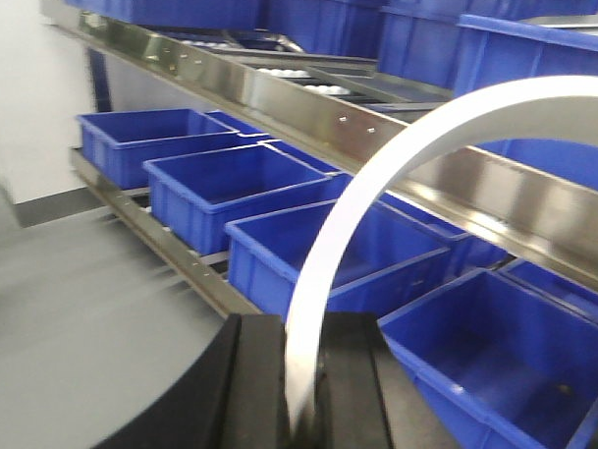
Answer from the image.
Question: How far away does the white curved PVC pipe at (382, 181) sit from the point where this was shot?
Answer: around 4.6 inches

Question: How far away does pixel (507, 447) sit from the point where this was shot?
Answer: around 29.6 inches

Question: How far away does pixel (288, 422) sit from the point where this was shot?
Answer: around 3.4 inches

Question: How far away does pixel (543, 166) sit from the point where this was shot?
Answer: around 23.5 inches

